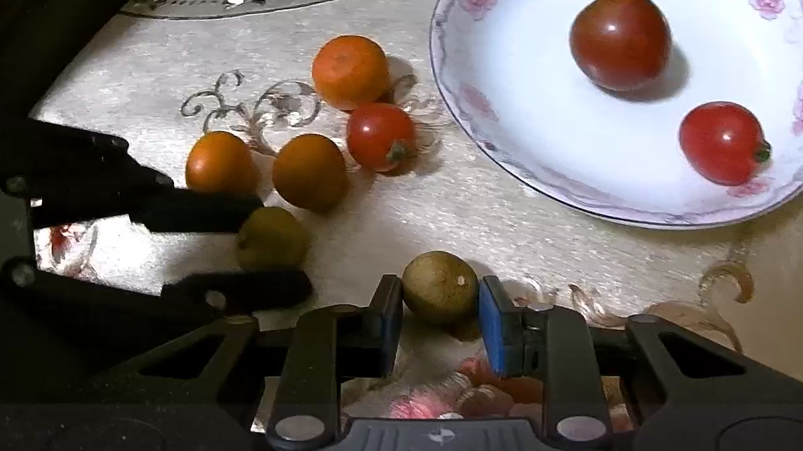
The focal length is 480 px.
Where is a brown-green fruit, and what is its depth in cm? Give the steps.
Pixel: (440, 287)
Edges: (440, 251), (440, 324)
Size in the image = 324 − 251 = 73 px
True size ≈ 2.3 cm
Distance = focal length × true size ÷ size in the image = 480 × 2.3 ÷ 73 = 15.1 cm
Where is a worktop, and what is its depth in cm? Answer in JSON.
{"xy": [604, 272], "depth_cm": 16.6}
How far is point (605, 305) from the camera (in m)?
0.160
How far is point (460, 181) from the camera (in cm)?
19.6
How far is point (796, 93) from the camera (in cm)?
16.5
